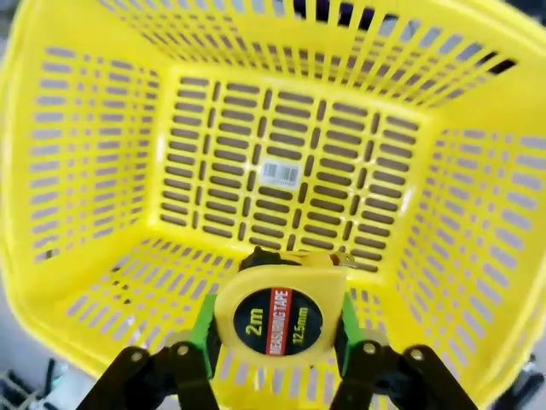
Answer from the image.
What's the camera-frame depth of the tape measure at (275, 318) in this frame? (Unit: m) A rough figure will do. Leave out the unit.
0.12
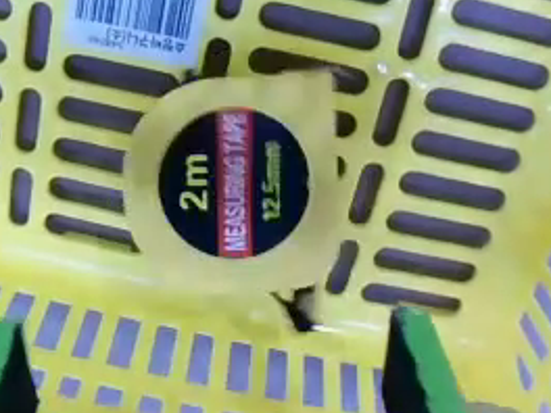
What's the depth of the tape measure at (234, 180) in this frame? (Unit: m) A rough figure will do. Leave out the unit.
0.20
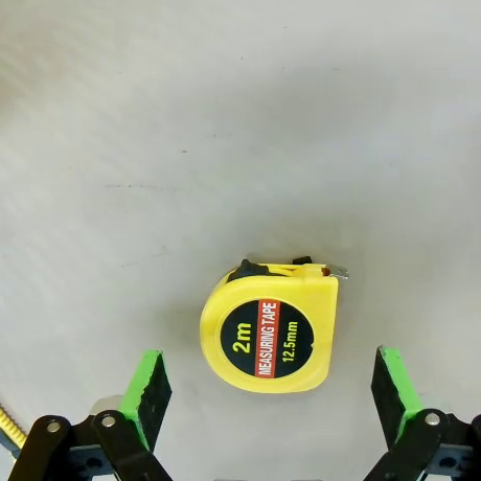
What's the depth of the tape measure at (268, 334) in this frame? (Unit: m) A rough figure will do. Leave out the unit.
0.15
